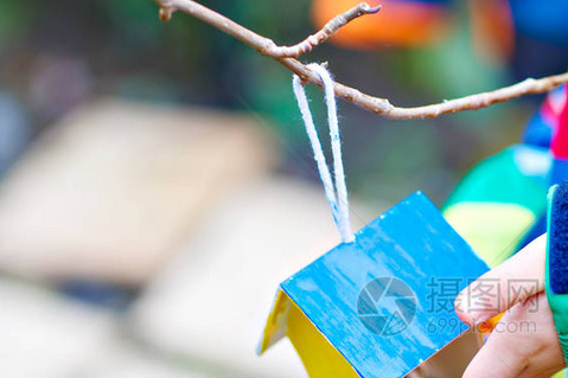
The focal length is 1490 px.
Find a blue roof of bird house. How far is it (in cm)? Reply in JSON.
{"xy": [388, 292], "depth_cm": 64.9}
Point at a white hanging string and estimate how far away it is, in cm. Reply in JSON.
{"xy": [336, 148], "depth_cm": 61.0}
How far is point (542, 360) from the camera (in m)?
0.630
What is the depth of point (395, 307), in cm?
64.9
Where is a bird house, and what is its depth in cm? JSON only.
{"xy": [393, 356], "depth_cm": 64.1}
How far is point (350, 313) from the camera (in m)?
0.639
